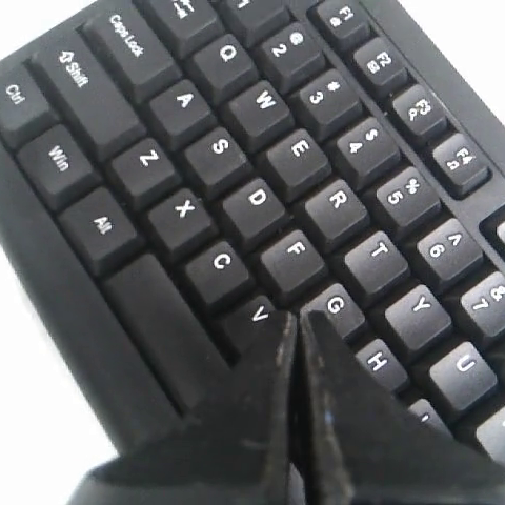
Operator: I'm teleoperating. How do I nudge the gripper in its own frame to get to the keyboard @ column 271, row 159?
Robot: 6mm left; 40mm up; 48mm forward
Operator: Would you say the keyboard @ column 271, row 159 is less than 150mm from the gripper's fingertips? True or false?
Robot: true
